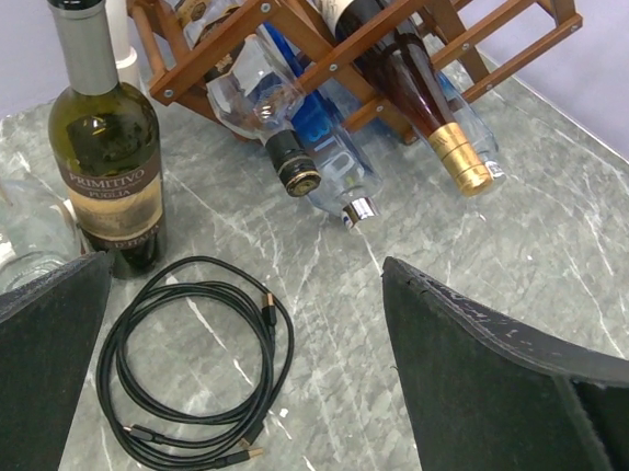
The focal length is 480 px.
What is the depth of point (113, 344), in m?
0.42
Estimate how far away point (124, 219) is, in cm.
36.3
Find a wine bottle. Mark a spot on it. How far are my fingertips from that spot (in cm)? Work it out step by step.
Where the fingertips would meet: at (244, 266), depth ~ 14.9 cm
Wine bottle: at (102, 117), depth ~ 29.8 cm
Forward = object depth - fingertip depth = 29.8 - 14.9 = 14.9 cm
Right of the fingertips ~ -9.6 cm
Down from the fingertips ~ -7.6 cm
Total distance = sqrt(forward**2 + right**2 + down**2) = sqrt(14.9**2 + (-9.6)**2 + (-7.6)**2) = 19.3 cm
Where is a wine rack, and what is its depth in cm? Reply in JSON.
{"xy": [276, 4], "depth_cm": 35.7}
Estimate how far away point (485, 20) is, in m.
0.47
